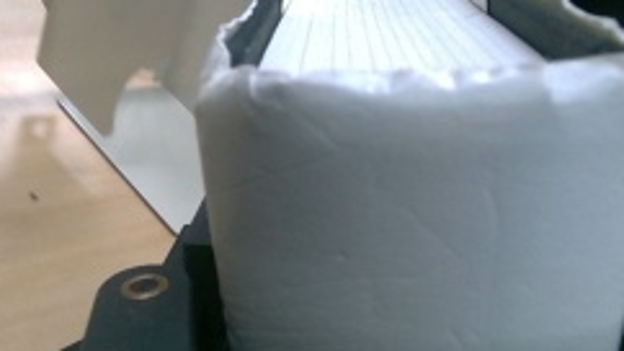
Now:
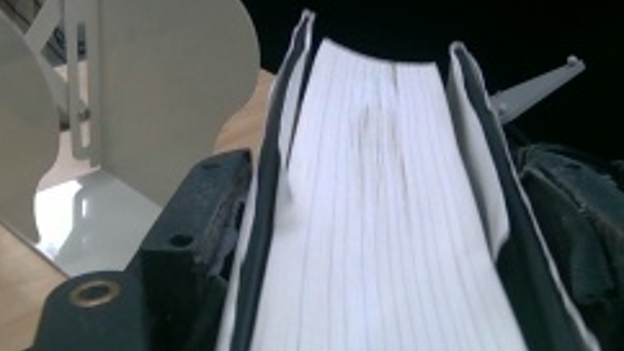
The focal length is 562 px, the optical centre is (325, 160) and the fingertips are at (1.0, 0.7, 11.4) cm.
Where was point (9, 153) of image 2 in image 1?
[94, 45]
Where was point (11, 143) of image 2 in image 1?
[99, 35]
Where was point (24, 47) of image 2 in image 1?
out of view
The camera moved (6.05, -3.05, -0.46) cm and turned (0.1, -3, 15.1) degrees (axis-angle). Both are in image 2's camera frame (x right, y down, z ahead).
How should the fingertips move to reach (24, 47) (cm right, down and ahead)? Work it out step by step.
In image 1: out of view, so can't triangulate
Estimated depth ≈ 25.1 cm
Right of the camera ≈ -13.6 cm
Down from the camera ≈ -5.1 cm
Offset = (right, down, depth) - fingertips = (-13.6, -5.1, 25.1) - (1.0, 0.7, 11.4) = (-14.6, -5.8, 13.7) cm
Between the fingers? no
